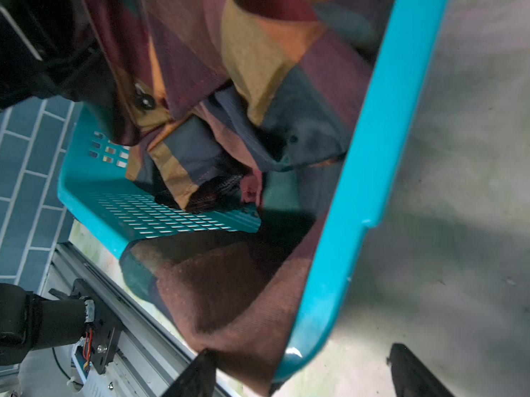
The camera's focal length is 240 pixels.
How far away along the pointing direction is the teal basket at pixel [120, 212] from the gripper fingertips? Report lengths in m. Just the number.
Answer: 0.116
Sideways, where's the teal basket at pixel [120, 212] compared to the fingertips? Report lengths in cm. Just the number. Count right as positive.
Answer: -14.9
